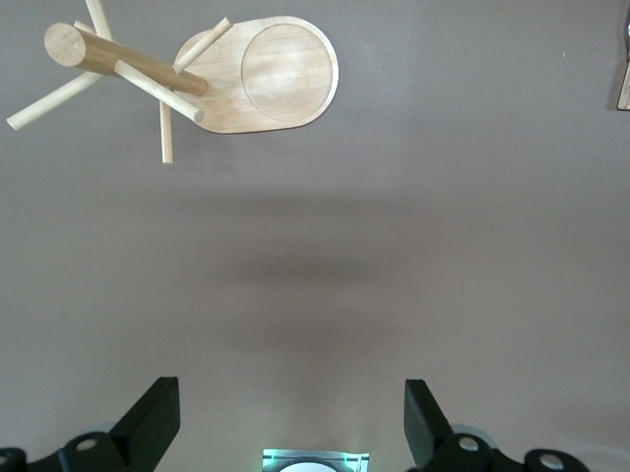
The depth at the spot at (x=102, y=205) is 56.1 centimeters.
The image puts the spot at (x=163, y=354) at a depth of 64.1 centimeters.
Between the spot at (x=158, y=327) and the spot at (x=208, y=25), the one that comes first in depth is the spot at (x=208, y=25).
